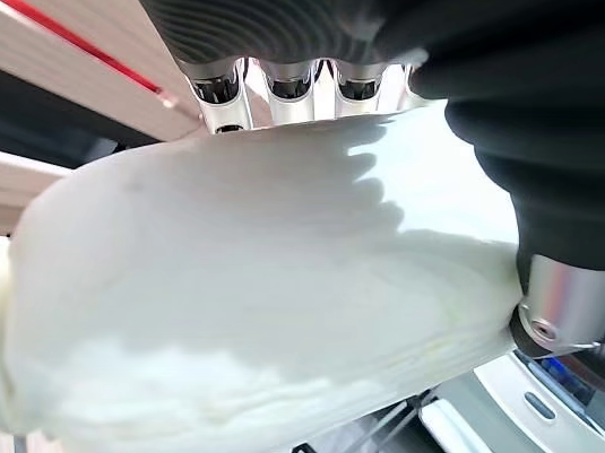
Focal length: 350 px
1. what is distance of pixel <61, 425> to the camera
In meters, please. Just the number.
0.073
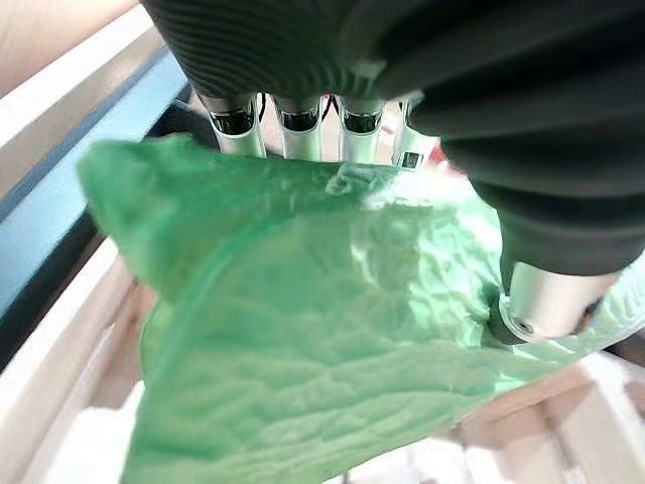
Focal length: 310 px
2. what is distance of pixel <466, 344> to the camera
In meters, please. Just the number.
0.102
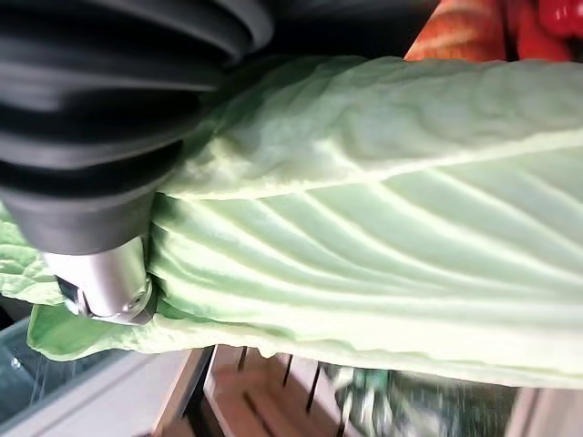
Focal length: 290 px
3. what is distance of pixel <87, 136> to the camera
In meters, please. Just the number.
0.050
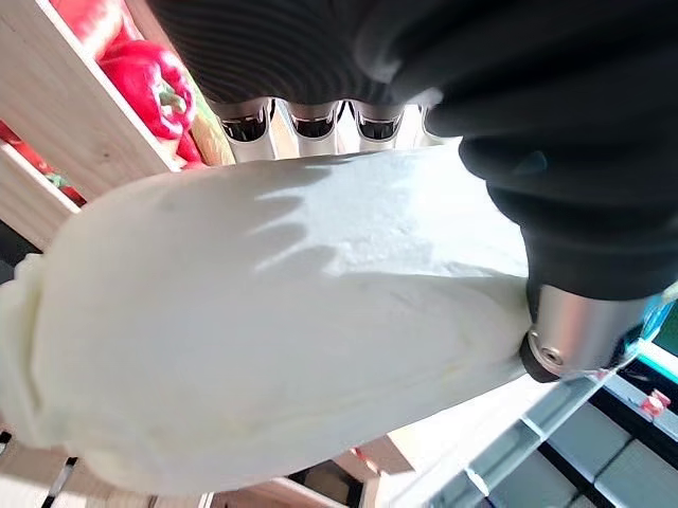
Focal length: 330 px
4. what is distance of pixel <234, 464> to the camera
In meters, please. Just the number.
0.086
